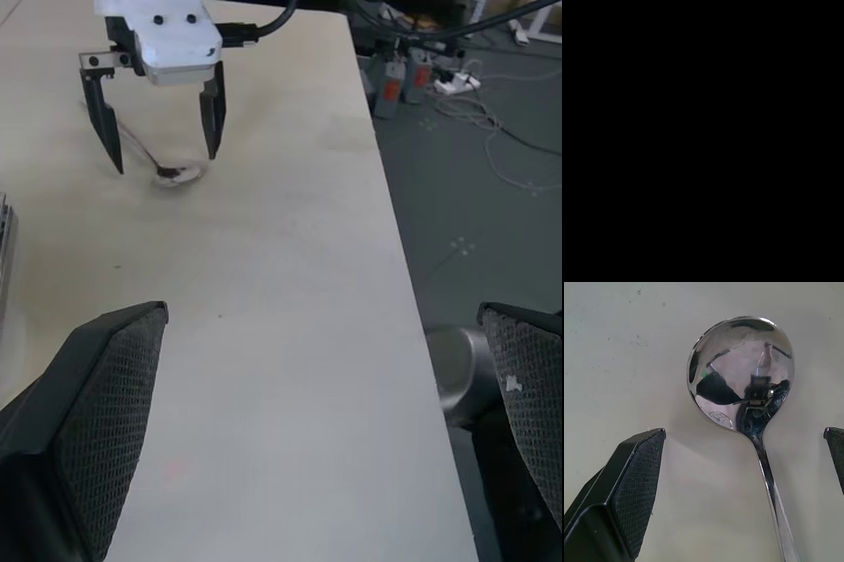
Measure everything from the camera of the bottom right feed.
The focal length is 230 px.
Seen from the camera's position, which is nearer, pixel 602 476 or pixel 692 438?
pixel 602 476

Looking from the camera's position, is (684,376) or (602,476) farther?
(684,376)

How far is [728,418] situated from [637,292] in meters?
0.07

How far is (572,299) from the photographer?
0.357 feet

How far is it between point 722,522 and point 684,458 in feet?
0.12

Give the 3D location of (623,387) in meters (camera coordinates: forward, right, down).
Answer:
(0.112, -0.039, -0.017)

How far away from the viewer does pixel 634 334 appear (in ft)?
0.36

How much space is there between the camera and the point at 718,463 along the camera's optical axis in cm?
11.2

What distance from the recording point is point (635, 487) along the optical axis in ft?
0.23

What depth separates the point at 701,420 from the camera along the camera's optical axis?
11.2 cm

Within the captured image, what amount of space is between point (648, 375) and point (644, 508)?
0.203 ft

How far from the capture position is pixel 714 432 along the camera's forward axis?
0.11 m

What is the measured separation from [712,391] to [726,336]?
2.3 cm

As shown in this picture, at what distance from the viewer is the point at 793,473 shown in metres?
0.11

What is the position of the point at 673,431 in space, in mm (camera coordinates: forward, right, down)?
(112, -14, 5)

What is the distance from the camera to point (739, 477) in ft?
0.36

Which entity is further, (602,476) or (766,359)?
(766,359)

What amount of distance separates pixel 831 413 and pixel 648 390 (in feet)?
0.29

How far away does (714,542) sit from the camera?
113 millimetres

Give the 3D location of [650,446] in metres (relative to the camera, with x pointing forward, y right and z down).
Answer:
(0.086, -0.020, 0.009)

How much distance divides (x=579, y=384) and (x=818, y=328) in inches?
4.64
